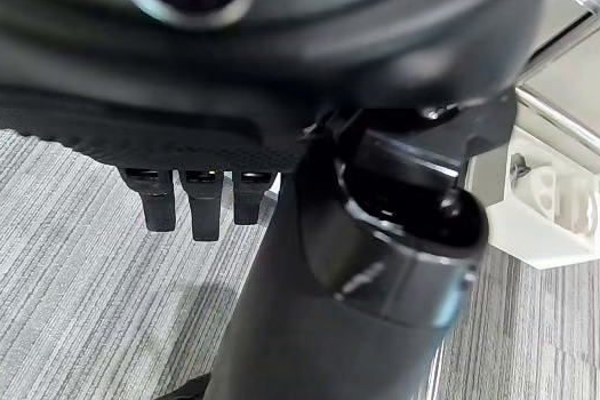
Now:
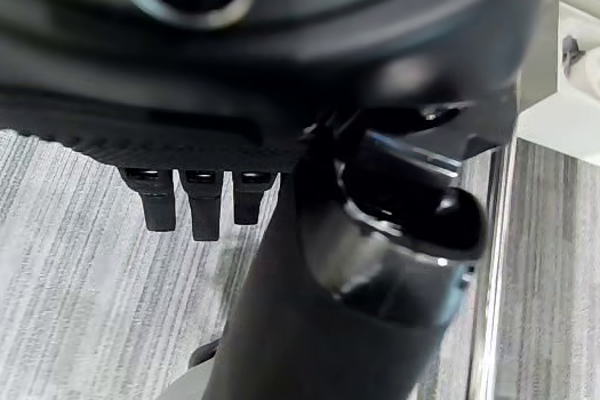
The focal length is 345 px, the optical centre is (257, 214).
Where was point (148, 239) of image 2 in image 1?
[106, 282]
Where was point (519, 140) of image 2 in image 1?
hidden
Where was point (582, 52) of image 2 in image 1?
[528, 168]
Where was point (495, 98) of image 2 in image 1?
on the gripper
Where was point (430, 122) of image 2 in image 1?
on the gripper
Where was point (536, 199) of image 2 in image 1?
[481, 293]
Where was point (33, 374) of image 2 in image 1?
out of view
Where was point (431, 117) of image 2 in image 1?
on the gripper
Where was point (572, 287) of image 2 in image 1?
[509, 383]
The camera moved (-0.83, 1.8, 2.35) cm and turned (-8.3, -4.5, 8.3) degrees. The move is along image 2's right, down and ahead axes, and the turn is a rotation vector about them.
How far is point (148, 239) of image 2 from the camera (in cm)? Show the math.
In image 1: (106, 282)
Lens distortion: small
Corrected for the turn = (106, 282) rotated by (8.3, 4.5, -8.3) degrees = (147, 248)
Shift in y = 248 - 239 = 9 px, too small to triangulate
Depth ≈ 60.2 cm
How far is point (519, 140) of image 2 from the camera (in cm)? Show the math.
In image 1: hidden, so can't triangulate
Depth ≈ 71.4 cm
